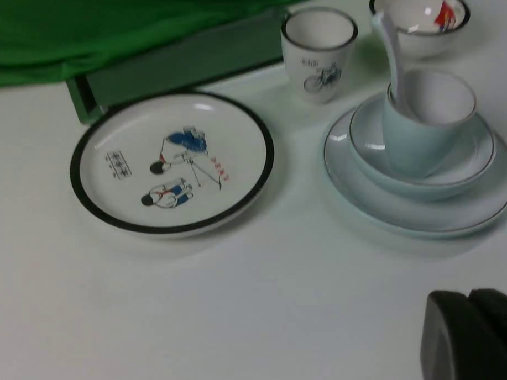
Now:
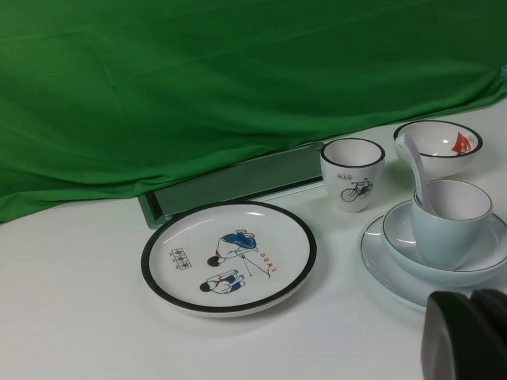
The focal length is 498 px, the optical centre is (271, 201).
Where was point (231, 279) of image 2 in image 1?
[178, 190]
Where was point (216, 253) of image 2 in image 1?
[160, 158]
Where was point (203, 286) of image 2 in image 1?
[145, 200]
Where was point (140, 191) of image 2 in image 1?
[68, 74]
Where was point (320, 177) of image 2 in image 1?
[281, 58]
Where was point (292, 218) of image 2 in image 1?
[247, 113]
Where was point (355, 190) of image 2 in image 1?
[321, 79]
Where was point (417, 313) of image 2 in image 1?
[383, 230]
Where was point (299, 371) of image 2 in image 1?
[251, 298]
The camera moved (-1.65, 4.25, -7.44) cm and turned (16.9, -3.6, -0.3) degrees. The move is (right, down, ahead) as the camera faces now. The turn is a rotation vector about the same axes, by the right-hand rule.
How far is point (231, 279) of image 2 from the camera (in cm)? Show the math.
In image 1: (178, 190)
Lens distortion: small
Corrected for the turn = (178, 190) rotated by (-16.9, 3.6, 0.3) degrees = (207, 339)
Parallax in y = 339 - 279 = 60 px
Pixels from centre = 339 - 201 = 138 px
Depth = (focal length * move down - pixels from centre * move ahead) / parallax = (498 * 4.25 - 138 * (-7.44)) / 60 = (2116.5 - (-1026.72)) / 60 = 3143.22 / 60 = 52.4 cm
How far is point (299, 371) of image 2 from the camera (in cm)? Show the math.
In image 1: (251, 298)
Lens distortion: small
Corrected for the turn = (251, 298) rotated by (-16.9, 3.6, 0.3) degrees = (281, 465)
Parallax in y = 465 - 371 = 94 px
Pixels from centre = 465 - 201 = 264 px
Depth = (focal length * move down - pixels from centre * move ahead) / parallax = (498 * 4.25 - 264 * (-7.44)) / 94 = (2116.5 - (-1964.16)) / 94 = 4080.66 / 94 = 43.4 cm
